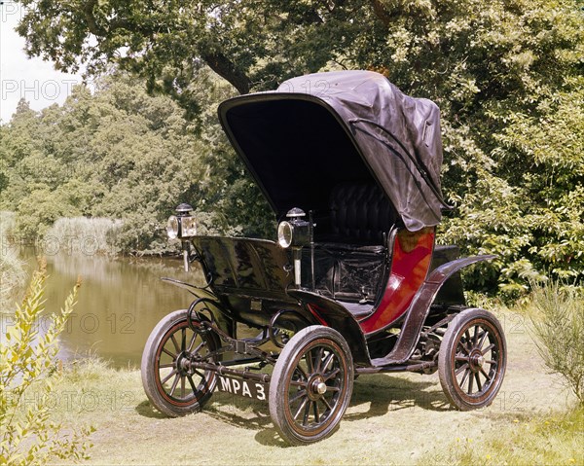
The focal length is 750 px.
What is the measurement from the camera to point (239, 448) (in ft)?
17.2

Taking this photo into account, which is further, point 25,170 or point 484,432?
point 25,170

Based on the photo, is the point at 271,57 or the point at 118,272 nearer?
the point at 271,57

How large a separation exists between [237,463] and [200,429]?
0.99 meters

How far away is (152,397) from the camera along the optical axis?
5844 mm

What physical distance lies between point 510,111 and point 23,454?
11113 mm

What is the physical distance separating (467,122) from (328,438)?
386 inches

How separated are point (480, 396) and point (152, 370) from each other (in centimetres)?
275

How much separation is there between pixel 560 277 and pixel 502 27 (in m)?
4.44

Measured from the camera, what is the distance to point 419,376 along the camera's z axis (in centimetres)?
778

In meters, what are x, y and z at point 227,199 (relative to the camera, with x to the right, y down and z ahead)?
(-1.46, -0.75, 16.89)

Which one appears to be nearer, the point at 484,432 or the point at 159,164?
the point at 484,432

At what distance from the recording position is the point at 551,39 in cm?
1290

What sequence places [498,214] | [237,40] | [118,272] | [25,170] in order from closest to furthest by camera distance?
[498,214] < [237,40] < [118,272] < [25,170]

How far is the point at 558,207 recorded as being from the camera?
12.3 meters

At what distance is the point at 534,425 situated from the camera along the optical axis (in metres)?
5.21

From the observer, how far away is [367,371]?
227 inches

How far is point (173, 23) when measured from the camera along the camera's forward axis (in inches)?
614

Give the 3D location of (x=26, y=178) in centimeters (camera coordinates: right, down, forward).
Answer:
(-1529, -314, 4306)

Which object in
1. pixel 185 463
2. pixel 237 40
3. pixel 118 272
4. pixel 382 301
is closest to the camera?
pixel 185 463

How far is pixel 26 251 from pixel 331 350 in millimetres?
30892

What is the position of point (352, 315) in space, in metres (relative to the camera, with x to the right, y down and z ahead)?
(0.45, 0.61, 5.50)

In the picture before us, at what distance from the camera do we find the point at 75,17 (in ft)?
52.0
